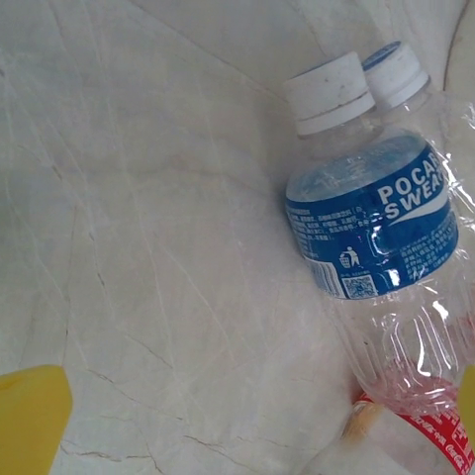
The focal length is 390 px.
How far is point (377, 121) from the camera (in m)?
0.151
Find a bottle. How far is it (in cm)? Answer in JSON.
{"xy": [377, 247], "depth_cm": 14.3}
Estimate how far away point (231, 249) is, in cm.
16.8
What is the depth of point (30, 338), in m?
0.126
